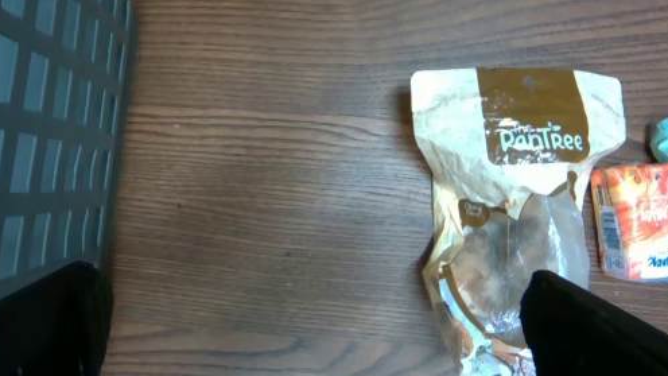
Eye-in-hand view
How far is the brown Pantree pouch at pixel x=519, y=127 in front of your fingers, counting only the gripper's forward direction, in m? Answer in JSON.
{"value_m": 0.177}
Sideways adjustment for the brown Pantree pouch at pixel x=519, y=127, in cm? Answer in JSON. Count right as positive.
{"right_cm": 13.0}
